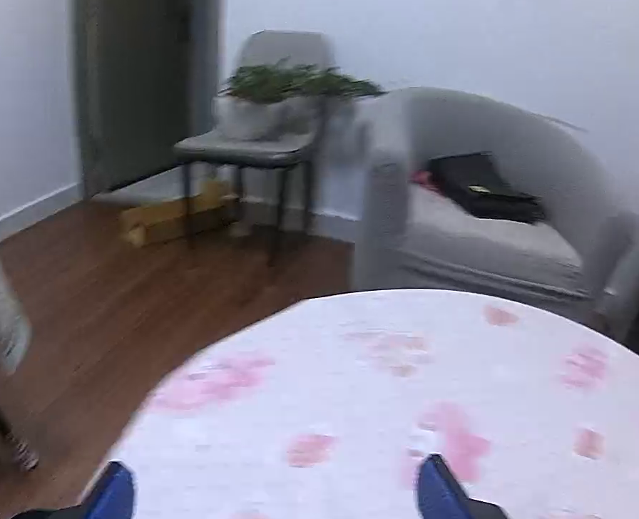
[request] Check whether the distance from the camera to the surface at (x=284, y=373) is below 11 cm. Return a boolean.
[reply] False
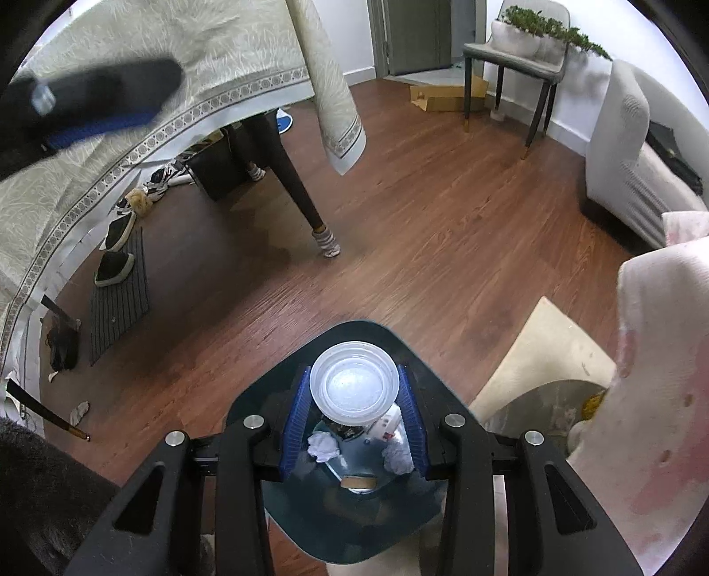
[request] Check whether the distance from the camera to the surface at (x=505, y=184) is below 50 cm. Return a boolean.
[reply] False
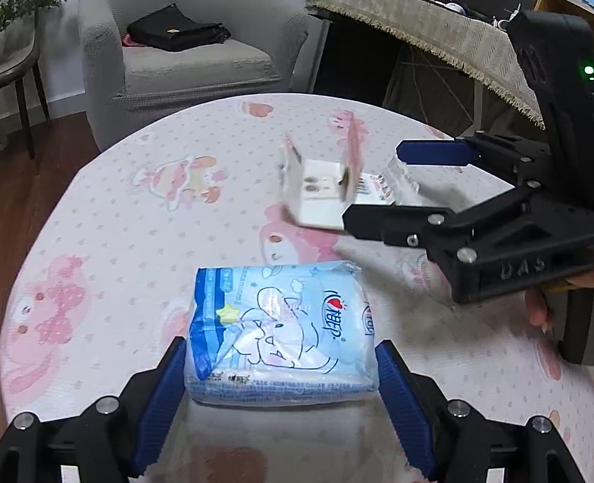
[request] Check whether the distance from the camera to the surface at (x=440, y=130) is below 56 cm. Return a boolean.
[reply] False
